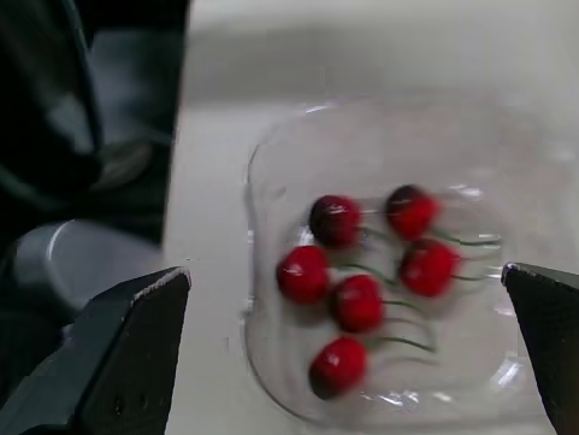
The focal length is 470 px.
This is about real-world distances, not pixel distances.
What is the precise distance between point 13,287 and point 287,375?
0.894 feet

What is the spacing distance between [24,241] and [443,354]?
0.39 m

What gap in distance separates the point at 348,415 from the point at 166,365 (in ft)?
0.60

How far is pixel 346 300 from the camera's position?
0.25m

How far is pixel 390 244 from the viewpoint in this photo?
282 mm

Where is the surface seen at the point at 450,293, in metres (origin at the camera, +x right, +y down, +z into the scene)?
(0.092, 0.043, 0.265)

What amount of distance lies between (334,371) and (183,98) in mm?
237

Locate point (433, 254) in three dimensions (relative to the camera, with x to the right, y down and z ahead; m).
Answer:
(0.079, 0.020, 0.255)

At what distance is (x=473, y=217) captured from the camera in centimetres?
28.1

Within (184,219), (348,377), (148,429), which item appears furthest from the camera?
(184,219)

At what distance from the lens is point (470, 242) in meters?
0.28

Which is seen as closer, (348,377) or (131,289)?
(131,289)

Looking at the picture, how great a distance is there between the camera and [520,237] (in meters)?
0.27

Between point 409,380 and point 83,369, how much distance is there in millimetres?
218

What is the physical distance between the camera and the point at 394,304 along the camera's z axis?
265 mm

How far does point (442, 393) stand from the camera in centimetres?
24.1

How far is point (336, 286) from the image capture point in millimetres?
262

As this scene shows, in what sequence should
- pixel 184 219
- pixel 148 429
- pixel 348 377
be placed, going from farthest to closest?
pixel 184 219
pixel 348 377
pixel 148 429

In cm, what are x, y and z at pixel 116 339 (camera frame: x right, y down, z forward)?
(-2.4, 1.7, 6.5)

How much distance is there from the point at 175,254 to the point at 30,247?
7.50 inches

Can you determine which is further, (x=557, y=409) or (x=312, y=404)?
(x=312, y=404)

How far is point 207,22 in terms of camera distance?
0.39m

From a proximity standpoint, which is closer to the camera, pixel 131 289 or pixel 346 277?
pixel 131 289
